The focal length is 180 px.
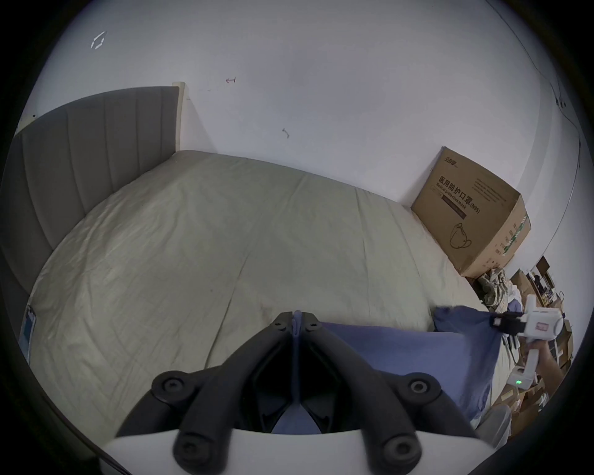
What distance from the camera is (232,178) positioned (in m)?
0.614

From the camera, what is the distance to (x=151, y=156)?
21.59 inches

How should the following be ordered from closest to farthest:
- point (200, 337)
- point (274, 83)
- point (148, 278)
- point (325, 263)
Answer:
point (200, 337), point (148, 278), point (325, 263), point (274, 83)

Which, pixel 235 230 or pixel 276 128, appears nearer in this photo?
pixel 235 230

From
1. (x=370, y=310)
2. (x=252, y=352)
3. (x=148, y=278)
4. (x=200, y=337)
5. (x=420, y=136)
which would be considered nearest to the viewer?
(x=252, y=352)

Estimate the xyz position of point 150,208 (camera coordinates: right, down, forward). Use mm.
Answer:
(-411, -83, 375)

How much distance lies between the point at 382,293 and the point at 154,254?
1.718 ft

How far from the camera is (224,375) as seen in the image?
0.050m

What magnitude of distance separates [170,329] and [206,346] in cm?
6.4

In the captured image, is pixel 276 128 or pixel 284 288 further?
pixel 276 128

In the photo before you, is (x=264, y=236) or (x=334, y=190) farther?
(x=334, y=190)

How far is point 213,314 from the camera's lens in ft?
0.810

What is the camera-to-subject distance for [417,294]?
16.06 inches

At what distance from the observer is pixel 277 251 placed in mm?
395

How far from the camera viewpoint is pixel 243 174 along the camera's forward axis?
66.6 cm

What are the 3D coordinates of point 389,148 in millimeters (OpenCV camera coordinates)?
(508, -490, 798)

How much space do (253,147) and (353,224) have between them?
64.9cm

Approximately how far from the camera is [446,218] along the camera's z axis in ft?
2.392

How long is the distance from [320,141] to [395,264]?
0.683m

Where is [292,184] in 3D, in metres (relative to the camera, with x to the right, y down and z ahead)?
(-0.022, -0.225, 0.709)

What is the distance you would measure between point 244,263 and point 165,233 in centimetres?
21.0

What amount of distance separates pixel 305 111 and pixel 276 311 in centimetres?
85.3

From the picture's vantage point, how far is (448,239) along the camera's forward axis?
2.284 feet
